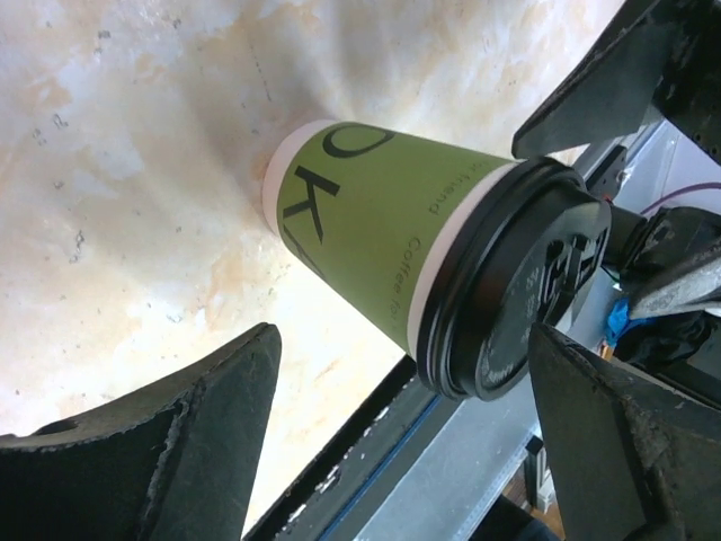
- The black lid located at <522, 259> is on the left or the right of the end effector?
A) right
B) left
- A
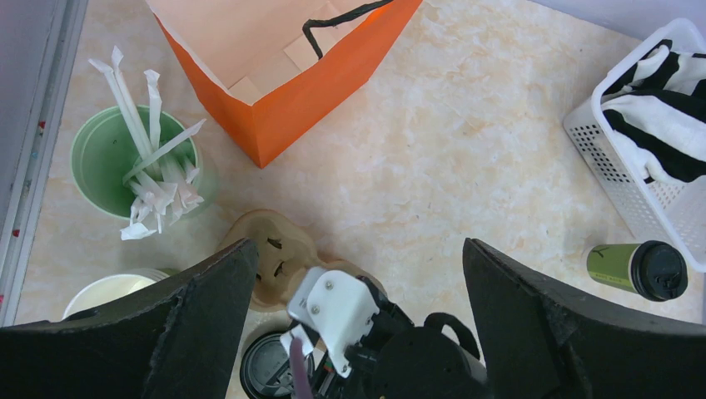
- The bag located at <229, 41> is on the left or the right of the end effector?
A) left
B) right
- A
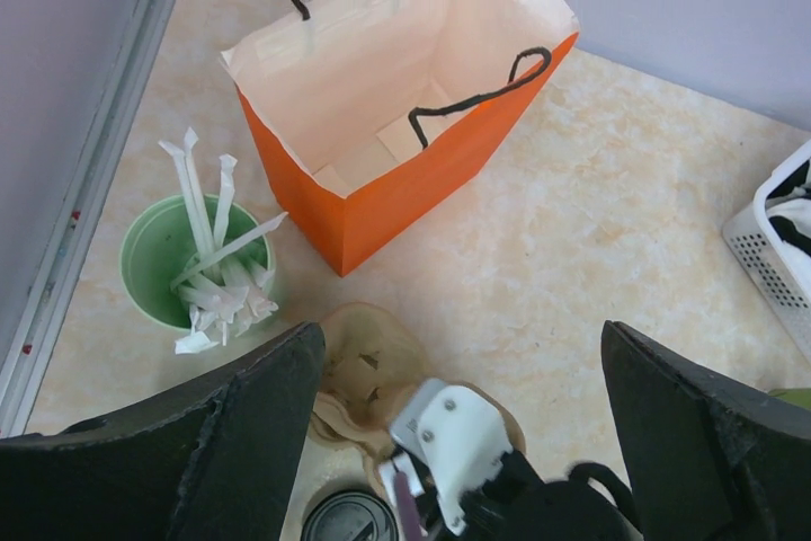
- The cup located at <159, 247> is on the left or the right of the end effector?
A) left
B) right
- A
